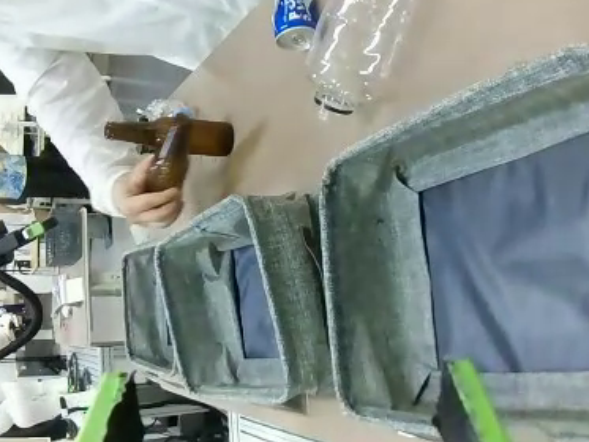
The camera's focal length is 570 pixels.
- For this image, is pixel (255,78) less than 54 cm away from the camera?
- No.
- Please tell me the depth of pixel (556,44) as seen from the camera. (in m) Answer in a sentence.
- The range from the camera to pixel (556,44) is 0.375 m.
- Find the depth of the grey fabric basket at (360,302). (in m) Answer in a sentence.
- Seen from the camera, the grey fabric basket at (360,302) lies at a depth of 0.494 m.
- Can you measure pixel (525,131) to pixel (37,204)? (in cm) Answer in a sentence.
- Measured in 3D, the distance from pixel (525,131) to pixel (37,204) is 441.7 cm.
